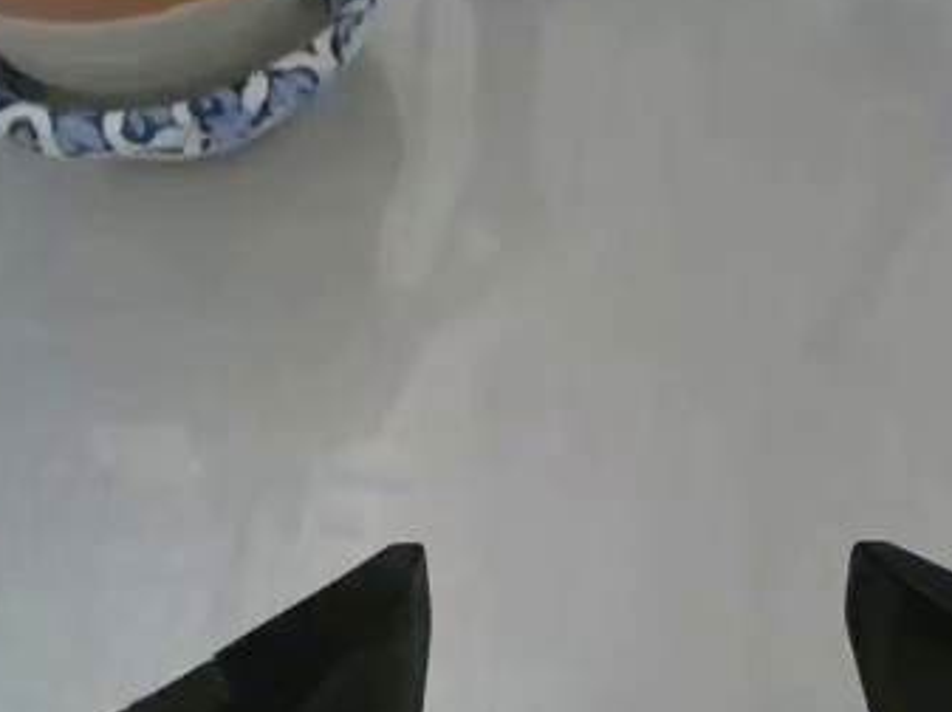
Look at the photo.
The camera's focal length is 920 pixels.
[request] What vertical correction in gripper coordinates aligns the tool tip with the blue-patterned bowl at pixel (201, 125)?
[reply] Up: 45 mm
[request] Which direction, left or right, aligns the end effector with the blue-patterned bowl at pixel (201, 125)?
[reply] left
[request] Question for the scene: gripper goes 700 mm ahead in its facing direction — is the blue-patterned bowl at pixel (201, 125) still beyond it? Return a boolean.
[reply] False
